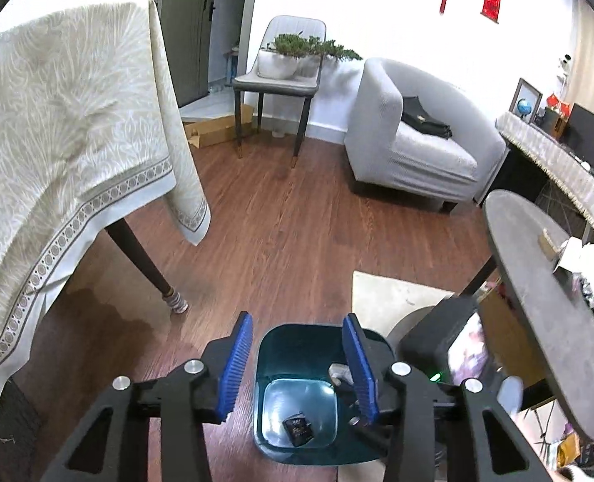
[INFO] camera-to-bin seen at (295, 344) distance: 447 mm
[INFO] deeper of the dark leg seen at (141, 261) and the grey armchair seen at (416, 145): The grey armchair
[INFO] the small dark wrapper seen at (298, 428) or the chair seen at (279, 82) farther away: The chair
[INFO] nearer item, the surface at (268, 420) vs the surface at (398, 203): The surface at (268, 420)
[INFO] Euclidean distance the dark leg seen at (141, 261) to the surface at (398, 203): 1154 mm
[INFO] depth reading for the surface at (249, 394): 530 mm
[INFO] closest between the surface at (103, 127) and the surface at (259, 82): The surface at (103, 127)
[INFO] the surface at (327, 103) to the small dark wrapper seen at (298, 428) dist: 1657 mm
